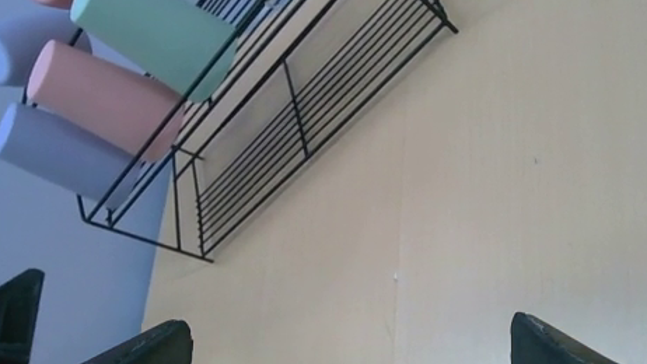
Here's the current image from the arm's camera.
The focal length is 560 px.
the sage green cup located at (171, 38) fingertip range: 44 cm
